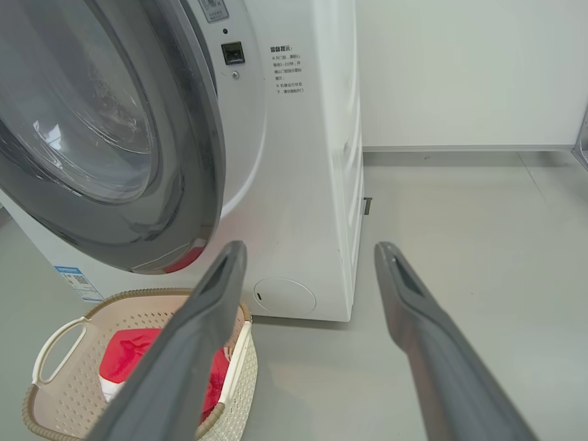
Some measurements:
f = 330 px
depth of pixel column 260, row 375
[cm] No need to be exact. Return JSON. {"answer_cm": 53}
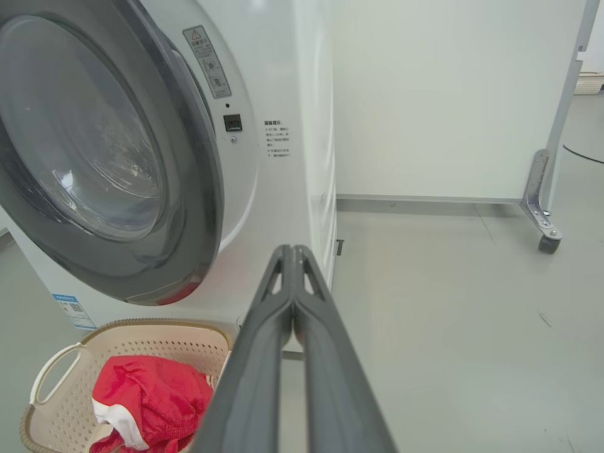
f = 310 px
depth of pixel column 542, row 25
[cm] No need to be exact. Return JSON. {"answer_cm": 70}
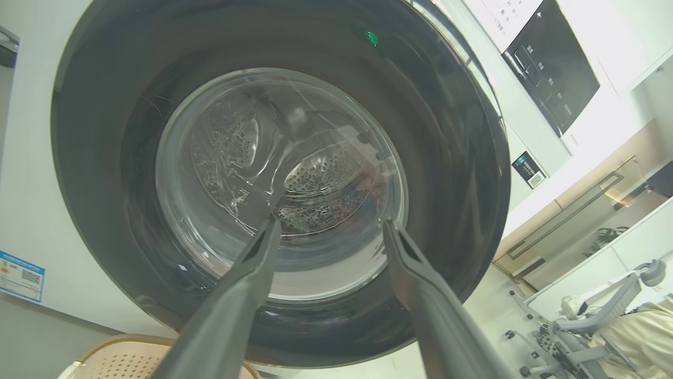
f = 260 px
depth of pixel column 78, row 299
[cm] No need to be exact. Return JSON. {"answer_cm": 34}
